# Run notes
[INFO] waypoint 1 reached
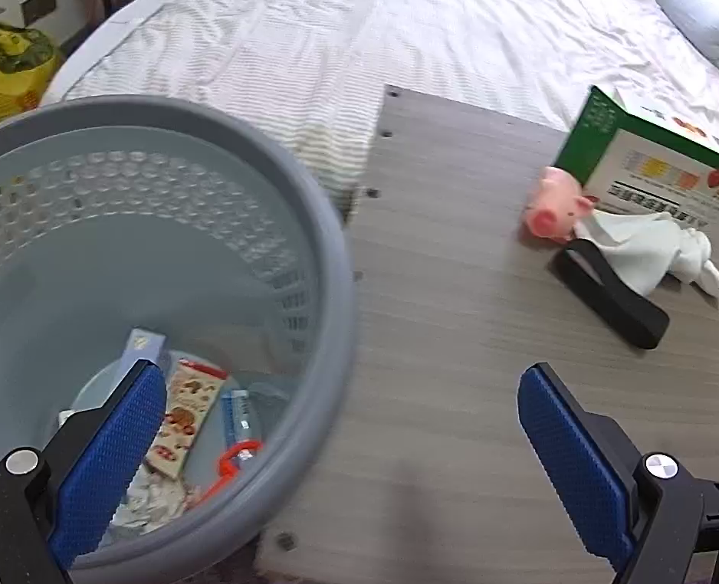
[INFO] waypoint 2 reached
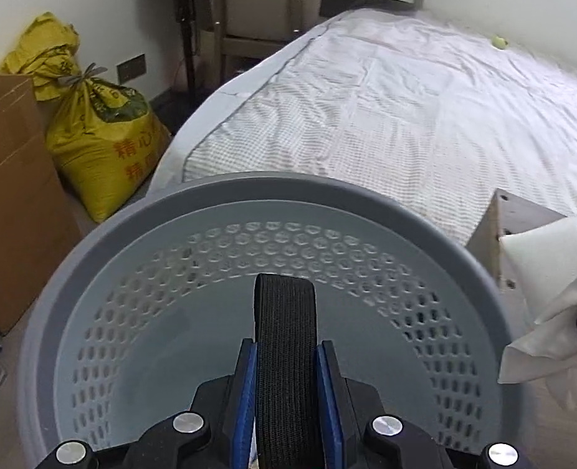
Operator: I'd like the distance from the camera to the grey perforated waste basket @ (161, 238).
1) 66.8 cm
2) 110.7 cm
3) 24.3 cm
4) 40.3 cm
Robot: 3
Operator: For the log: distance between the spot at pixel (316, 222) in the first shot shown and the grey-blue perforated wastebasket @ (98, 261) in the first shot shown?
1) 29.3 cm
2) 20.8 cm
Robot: 2
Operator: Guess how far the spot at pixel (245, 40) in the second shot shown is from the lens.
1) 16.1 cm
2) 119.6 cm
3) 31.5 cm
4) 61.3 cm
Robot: 2
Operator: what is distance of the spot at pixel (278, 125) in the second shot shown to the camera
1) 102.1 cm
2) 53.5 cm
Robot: 2
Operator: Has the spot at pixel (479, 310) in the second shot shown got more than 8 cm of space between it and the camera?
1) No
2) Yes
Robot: 2
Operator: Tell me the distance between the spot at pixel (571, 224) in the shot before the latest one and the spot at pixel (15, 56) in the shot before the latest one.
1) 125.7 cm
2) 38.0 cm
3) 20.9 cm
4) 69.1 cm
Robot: 1
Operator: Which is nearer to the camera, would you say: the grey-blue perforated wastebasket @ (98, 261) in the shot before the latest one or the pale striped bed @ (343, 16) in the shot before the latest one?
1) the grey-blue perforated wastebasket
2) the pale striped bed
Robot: 1
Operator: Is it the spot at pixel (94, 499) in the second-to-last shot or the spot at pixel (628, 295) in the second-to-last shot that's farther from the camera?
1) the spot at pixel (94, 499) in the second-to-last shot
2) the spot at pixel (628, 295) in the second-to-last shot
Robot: 2
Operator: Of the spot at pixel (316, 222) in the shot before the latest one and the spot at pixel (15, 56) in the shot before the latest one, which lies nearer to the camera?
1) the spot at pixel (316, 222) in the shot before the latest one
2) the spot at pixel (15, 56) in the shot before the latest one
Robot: 1
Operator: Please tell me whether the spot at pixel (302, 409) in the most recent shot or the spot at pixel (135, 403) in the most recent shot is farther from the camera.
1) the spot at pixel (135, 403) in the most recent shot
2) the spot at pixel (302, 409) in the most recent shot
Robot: 1
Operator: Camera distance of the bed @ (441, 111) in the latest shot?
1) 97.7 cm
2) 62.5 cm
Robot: 2
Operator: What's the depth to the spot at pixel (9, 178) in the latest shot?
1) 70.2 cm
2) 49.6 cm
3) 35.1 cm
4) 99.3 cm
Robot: 1
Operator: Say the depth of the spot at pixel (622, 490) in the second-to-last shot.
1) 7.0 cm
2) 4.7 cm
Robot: 1
